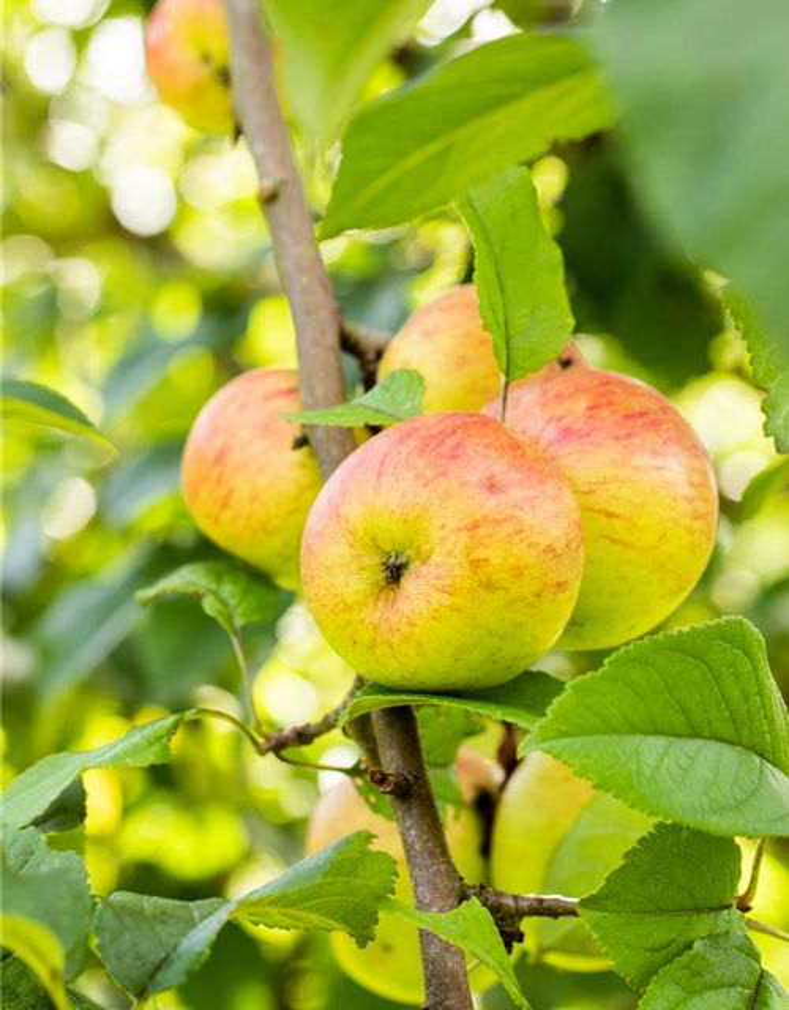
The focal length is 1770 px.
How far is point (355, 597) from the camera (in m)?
0.458
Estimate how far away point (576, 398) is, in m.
0.515
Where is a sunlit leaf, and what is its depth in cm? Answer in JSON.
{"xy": [463, 127], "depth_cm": 43.5}
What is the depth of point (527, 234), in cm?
50.0
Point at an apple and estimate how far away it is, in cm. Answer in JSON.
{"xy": [444, 554], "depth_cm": 44.7}
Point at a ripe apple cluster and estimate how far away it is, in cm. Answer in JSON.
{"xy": [463, 508], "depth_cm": 44.8}
